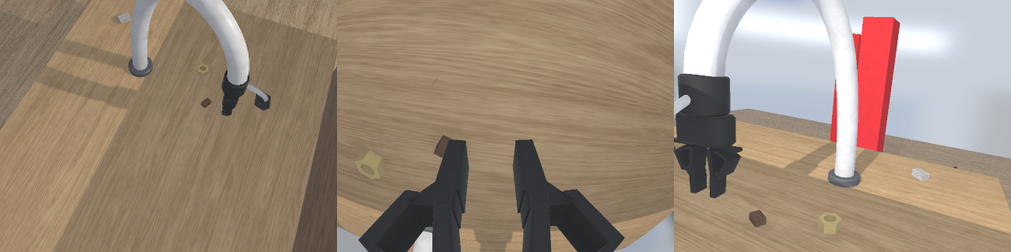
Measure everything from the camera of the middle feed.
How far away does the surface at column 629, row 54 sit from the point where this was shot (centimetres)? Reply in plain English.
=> Looks like 15.9 centimetres.
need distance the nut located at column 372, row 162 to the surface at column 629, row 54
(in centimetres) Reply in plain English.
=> Roughly 33.8 centimetres in a straight line.
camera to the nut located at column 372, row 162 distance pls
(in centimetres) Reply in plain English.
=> Its depth is about 21.7 centimetres.
